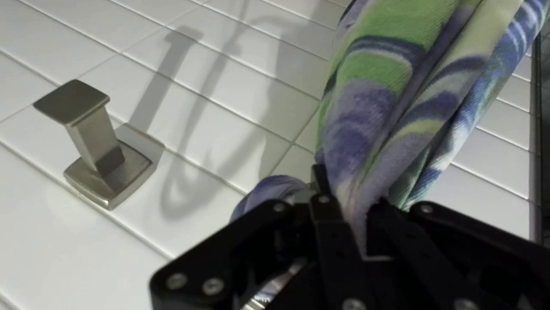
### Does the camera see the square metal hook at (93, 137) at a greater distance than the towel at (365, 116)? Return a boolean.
True

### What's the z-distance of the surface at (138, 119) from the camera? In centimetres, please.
~31 cm

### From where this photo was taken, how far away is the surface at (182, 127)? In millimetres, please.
~307 mm

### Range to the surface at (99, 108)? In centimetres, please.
~20 cm

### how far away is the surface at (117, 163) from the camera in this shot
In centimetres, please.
~25 cm

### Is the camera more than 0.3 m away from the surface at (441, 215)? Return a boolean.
False

